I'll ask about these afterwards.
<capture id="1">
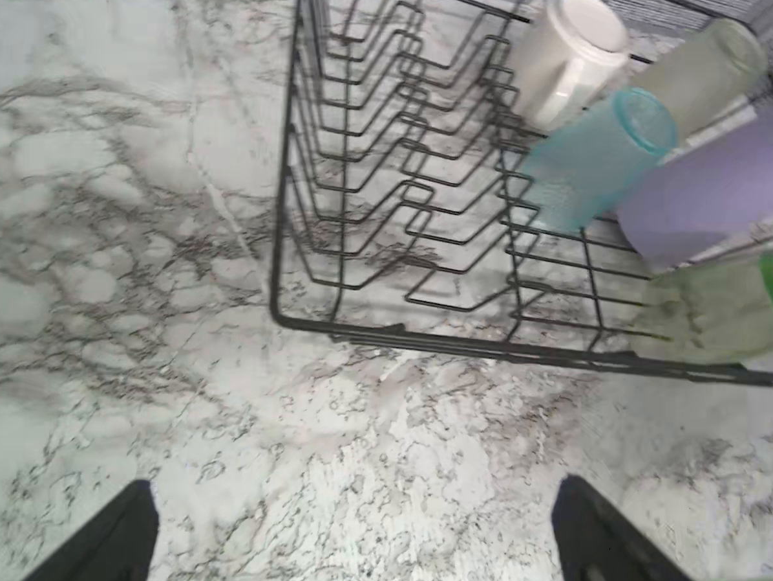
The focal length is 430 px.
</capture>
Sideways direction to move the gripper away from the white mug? left
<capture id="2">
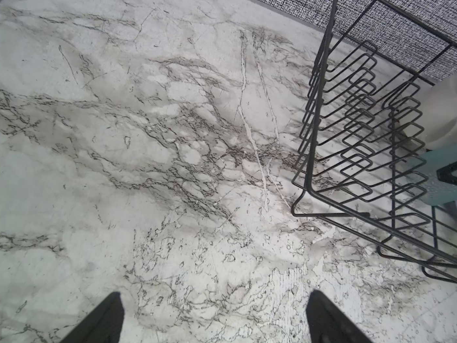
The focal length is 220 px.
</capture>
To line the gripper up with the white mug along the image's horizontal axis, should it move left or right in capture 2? right
